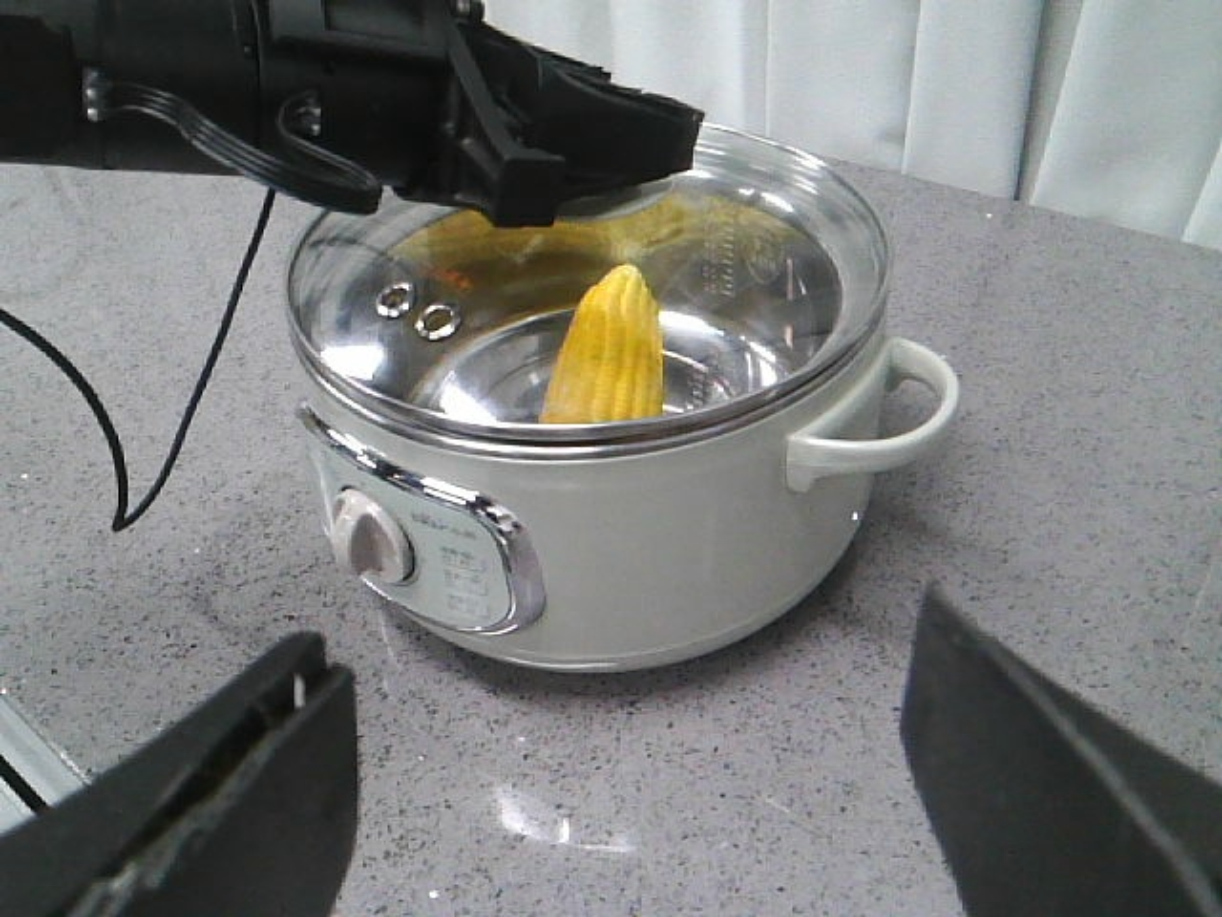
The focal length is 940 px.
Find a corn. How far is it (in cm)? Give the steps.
Position in the image: (608, 363)
Opposite edges: (562, 343), (661, 343)
Size in pixels = 661 − 562 = 99 px
Actual size ≈ 4.5 cm
Distance = focal length × actual size / size in pixels = 940 × 4.5 / 99 = 42.7 cm
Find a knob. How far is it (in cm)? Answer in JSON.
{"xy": [371, 545], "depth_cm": 33.7}
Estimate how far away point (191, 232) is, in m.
0.713
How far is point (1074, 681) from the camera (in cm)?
37.6
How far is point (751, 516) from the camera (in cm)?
32.4
